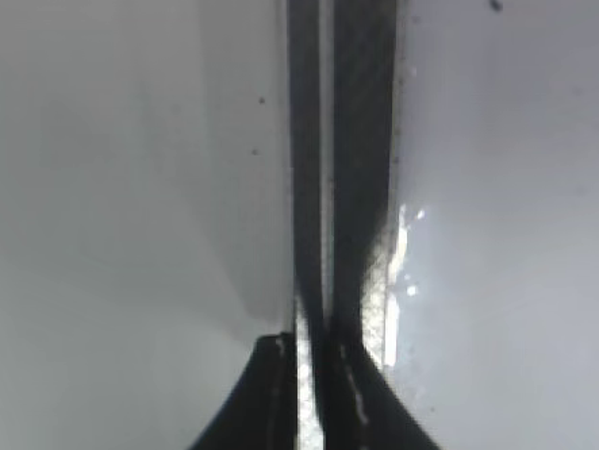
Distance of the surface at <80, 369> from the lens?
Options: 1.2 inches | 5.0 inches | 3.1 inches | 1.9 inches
5.0 inches
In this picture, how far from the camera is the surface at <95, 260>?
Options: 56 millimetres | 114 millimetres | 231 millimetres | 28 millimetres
114 millimetres
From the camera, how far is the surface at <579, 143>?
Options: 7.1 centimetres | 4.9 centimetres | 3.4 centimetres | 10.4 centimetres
10.4 centimetres
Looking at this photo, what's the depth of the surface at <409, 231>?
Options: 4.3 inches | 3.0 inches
4.3 inches
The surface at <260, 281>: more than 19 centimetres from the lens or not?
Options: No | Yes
No
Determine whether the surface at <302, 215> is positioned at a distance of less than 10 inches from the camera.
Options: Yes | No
Yes
